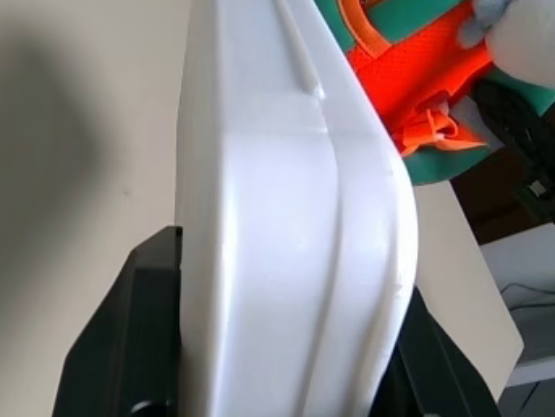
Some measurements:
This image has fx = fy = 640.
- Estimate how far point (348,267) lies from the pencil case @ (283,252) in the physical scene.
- 0.008 m
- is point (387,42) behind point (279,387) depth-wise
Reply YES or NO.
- YES
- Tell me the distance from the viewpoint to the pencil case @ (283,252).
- 0.075 m
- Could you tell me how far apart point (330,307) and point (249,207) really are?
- 0.016 m
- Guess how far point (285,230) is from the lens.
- 0.075 m
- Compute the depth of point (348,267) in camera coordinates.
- 0.077 m
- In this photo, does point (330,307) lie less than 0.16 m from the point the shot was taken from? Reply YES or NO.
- YES
